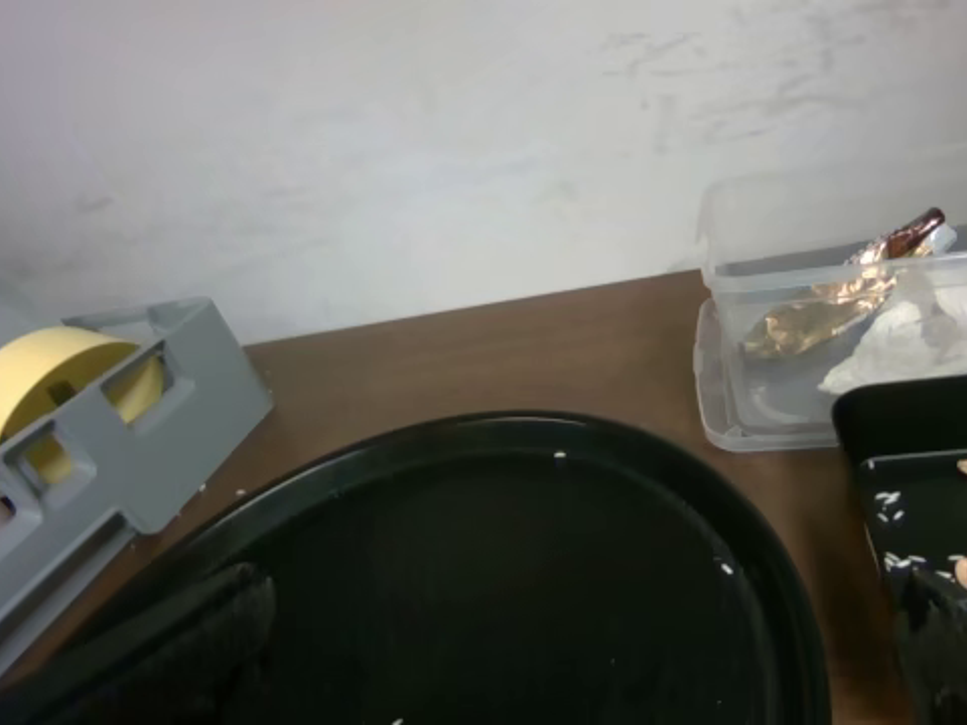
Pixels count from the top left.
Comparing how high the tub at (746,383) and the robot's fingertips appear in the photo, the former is higher.
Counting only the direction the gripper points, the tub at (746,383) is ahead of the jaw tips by 25.1cm.
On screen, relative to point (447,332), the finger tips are lower.
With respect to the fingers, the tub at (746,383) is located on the right.
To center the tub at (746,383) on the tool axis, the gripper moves 8.9cm right and 9.0cm down.
